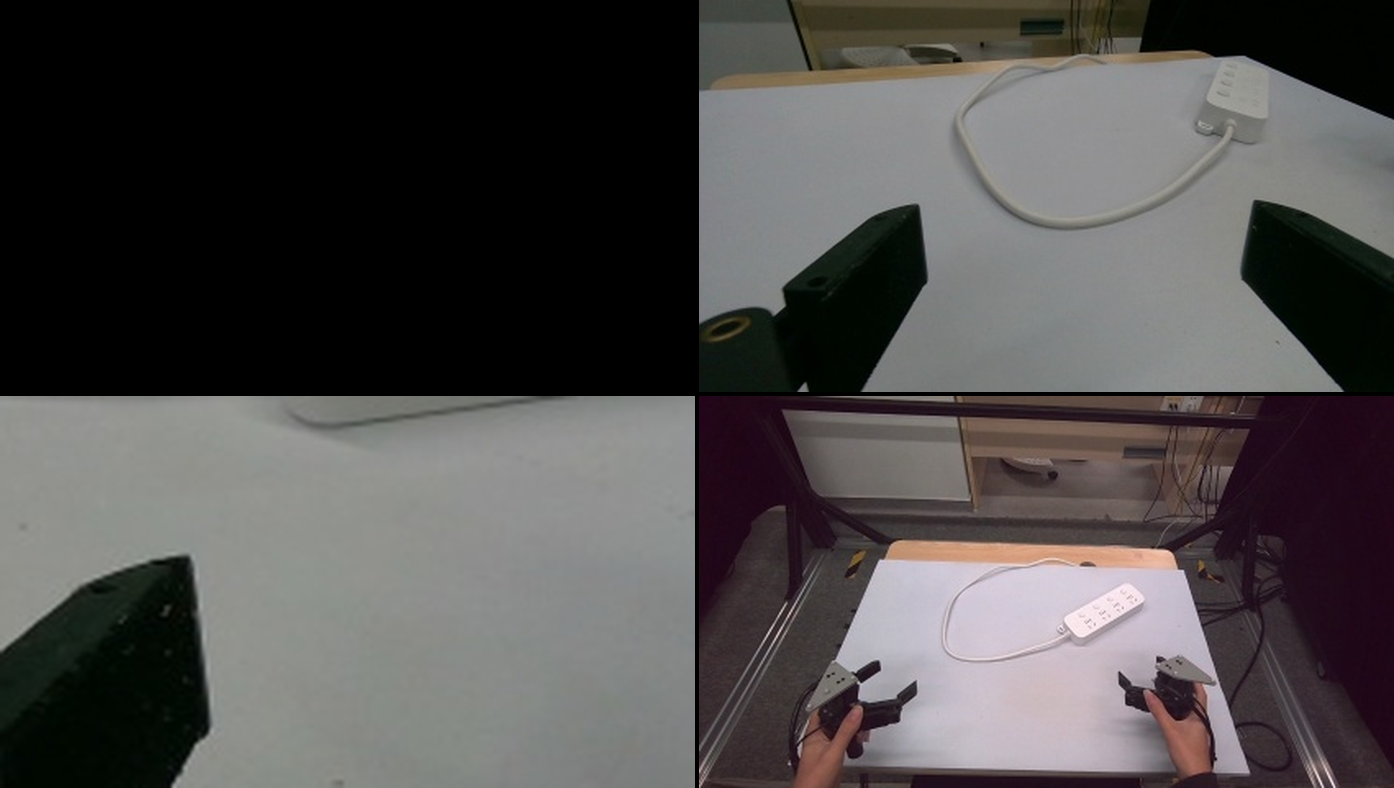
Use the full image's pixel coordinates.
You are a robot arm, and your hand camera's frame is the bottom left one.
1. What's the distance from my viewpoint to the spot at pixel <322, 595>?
18.3 centimetres.
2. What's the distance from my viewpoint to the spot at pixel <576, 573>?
17.6 centimetres.
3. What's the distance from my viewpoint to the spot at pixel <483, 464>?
20.4 centimetres.
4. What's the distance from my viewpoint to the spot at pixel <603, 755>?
14.7 centimetres.
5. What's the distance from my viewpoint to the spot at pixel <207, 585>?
19.1 centimetres.
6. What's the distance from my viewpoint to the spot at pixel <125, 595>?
8.5 centimetres.
